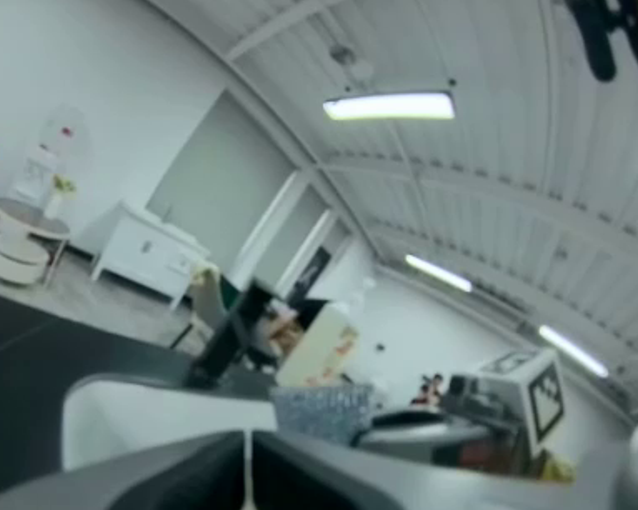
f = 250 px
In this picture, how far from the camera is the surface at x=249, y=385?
Around 0.41 m
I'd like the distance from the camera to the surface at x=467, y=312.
Around 4.35 m
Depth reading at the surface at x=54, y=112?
Around 1.36 m
